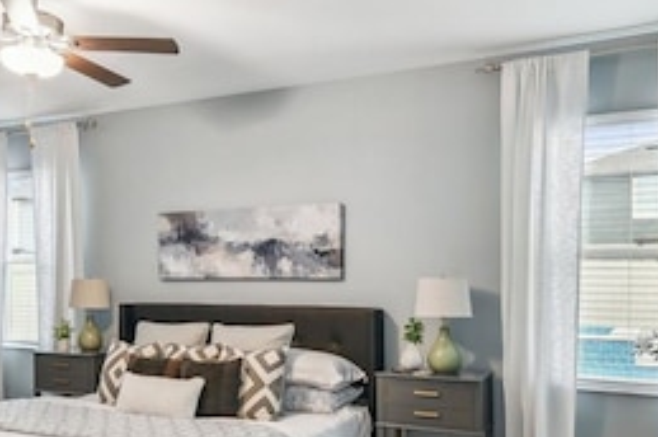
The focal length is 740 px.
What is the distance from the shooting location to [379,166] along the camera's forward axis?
5.09 m

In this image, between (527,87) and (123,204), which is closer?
(527,87)

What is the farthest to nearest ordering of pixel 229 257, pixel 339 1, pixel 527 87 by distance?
pixel 229 257, pixel 527 87, pixel 339 1

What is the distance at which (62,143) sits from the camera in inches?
233

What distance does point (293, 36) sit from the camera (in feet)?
14.0

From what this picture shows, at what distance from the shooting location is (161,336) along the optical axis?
512cm

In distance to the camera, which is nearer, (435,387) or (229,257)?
(435,387)

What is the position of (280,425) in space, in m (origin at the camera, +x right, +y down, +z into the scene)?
(-0.28, 1.15, 4.01)

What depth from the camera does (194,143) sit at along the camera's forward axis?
5.64 meters

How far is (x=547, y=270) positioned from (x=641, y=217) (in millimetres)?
589

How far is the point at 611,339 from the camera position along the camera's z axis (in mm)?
4490

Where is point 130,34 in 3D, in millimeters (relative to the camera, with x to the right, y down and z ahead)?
(-1133, -1031, 4112)

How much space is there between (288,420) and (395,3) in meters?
2.32

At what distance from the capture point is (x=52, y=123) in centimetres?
603

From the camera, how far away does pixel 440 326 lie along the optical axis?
15.7ft

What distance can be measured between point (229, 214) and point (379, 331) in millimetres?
1438

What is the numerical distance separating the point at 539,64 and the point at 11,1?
303 centimetres

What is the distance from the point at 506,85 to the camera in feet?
15.3

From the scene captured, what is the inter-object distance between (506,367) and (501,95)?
1.65m

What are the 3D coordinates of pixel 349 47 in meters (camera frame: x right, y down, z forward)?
(0.09, -1.01, 4.50)

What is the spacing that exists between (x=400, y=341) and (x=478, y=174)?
1194 millimetres

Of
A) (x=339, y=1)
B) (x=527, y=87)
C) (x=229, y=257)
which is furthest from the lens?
(x=229, y=257)

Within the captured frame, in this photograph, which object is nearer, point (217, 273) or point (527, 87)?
point (527, 87)
